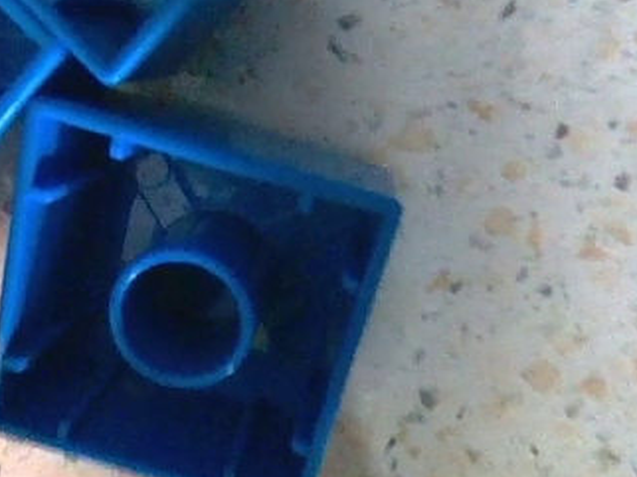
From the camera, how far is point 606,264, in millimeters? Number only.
86
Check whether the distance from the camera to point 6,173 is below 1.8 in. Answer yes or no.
no
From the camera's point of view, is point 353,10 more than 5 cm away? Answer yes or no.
yes
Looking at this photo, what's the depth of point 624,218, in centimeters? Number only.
8.5
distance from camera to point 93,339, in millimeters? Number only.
83
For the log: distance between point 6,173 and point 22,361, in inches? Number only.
1.1
